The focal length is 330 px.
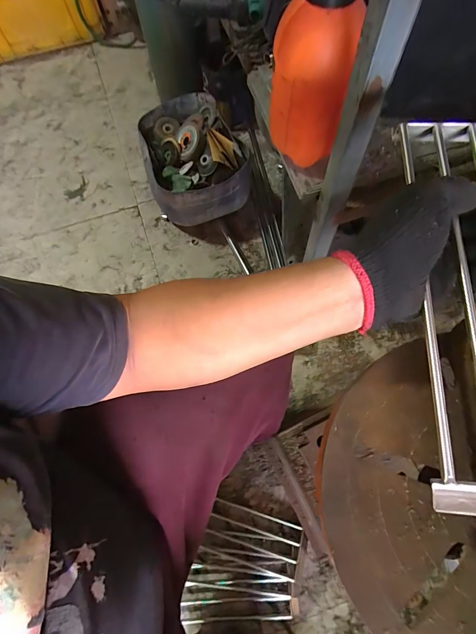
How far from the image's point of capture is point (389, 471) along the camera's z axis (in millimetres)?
305

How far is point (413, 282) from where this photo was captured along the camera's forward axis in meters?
0.25

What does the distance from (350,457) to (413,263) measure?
185 millimetres

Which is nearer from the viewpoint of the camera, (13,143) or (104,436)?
(104,436)

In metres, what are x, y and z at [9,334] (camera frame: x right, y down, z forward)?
(-0.158, 0.012, 0.232)

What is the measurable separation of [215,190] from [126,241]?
14.07 inches

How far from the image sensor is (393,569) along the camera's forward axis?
278 mm

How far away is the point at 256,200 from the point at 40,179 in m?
0.75

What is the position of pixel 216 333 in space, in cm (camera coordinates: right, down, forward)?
(-1.9, 1.4, 29.4)

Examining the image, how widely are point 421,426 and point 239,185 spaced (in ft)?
2.55

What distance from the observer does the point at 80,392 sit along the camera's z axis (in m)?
0.30

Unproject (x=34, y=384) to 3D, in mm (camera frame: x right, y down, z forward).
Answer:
(-157, 52, 259)

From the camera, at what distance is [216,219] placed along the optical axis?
1.03 meters

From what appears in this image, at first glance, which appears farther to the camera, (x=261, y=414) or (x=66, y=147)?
(x=66, y=147)

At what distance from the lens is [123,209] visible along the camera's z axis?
43.67 inches

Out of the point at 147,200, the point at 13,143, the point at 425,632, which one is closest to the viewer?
the point at 425,632

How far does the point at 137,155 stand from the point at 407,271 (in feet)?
3.91

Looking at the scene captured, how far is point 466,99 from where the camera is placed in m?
0.56

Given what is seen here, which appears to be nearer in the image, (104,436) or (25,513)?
(25,513)

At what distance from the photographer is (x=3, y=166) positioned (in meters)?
1.16

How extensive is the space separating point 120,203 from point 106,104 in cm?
49.0

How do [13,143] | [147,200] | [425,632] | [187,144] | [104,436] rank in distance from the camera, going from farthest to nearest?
[13,143] > [147,200] > [187,144] > [104,436] > [425,632]

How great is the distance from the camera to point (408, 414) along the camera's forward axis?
319mm
